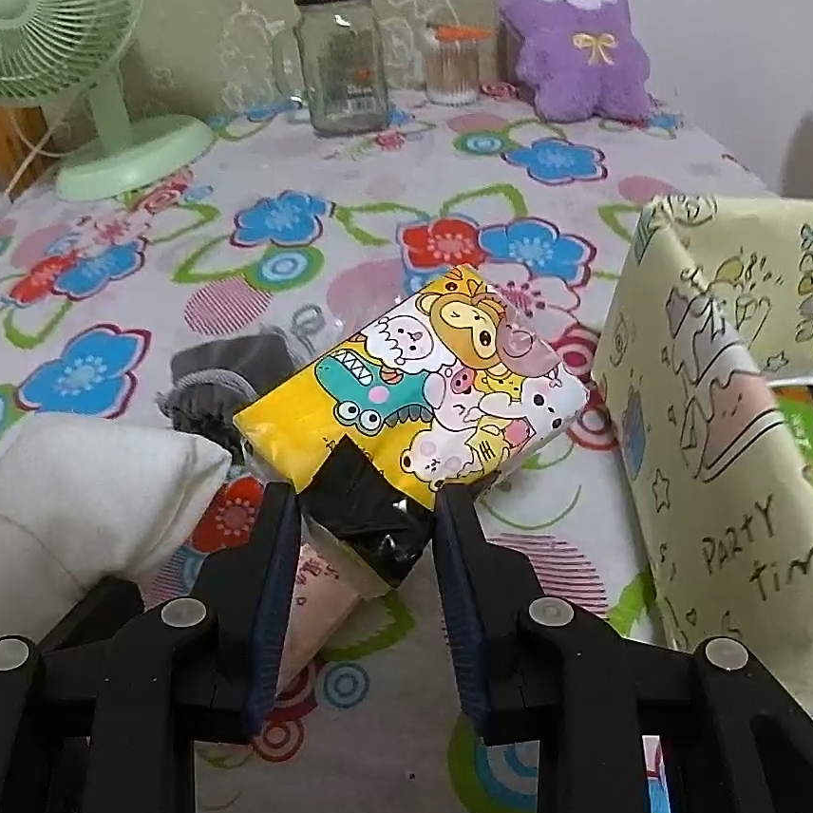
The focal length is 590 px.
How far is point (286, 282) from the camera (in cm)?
34.0
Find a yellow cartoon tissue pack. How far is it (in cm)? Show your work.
Location: (445, 390)
Opposite edges: (354, 334), (469, 481)
Apparent span = √((469 - 354)² + (481 - 334)²) = 187 px
Actual span ≈ 4.2 cm
Depth = focal length · actual span / apparent span = 590 · 4.2 / 187 = 13.3 cm
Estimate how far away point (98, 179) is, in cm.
48.9
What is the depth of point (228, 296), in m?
0.336
